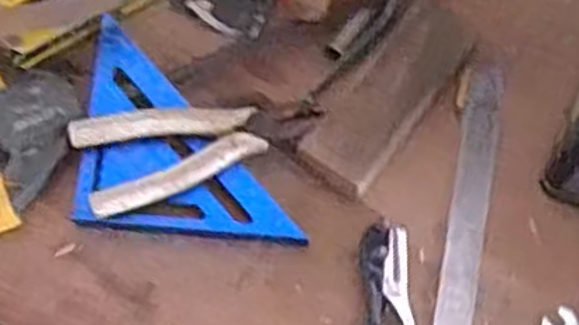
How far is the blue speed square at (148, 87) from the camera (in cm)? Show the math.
Endpoints: (70, 214), (290, 216)
True size ≈ 17.3 cm
Size in pixels = √((290 − 70)² + (216 − 214)²) = 220 px
Focal length ≈ 870 px
Distance from the camera = focal length × true size ÷ size in pixels = 870 × 17.3 ÷ 220 = 68.4 cm
